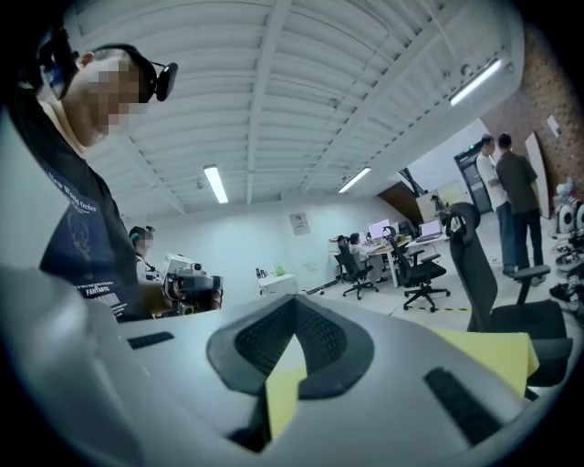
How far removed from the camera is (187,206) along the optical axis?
3.114 metres

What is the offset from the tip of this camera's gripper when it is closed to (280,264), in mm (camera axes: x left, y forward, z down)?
(313, 3351, 780)

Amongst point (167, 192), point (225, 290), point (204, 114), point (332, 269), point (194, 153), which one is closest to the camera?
point (204, 114)

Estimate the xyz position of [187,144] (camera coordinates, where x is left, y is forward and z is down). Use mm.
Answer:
(1541, 1520, -1273)

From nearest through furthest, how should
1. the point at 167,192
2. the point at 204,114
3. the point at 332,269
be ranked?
the point at 204,114 < the point at 167,192 < the point at 332,269

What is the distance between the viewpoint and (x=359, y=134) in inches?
86.34

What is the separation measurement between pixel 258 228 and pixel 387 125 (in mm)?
3727

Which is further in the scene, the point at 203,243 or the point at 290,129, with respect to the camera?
the point at 203,243

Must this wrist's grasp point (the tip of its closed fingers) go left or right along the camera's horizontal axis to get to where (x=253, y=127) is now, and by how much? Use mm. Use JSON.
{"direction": "left", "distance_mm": 489}

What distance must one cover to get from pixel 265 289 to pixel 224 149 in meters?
3.007

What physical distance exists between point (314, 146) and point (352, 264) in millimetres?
2347

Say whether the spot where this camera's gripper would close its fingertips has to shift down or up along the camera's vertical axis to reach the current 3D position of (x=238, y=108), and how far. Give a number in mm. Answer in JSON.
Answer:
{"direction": "up", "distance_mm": 1578}

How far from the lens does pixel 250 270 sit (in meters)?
3.230

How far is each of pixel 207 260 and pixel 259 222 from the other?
5.370ft

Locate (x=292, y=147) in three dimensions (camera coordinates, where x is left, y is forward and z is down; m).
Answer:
(0.012, 2.285, -1.539)

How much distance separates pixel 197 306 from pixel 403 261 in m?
1.894

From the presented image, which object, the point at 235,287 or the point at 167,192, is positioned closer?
the point at 167,192

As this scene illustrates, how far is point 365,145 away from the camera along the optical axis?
8.380 ft

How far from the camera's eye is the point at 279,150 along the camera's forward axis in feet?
7.575

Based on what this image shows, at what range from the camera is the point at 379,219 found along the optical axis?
15.716 ft

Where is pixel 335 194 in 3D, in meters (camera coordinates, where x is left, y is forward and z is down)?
(-1.415, 4.427, -1.237)

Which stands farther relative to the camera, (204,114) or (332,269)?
(332,269)

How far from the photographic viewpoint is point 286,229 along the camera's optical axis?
144.74 inches

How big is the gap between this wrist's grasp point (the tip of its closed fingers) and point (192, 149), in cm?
252.5

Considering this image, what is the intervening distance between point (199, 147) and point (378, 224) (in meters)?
3.884

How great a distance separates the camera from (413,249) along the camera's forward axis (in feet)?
6.030

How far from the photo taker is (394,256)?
10.644ft
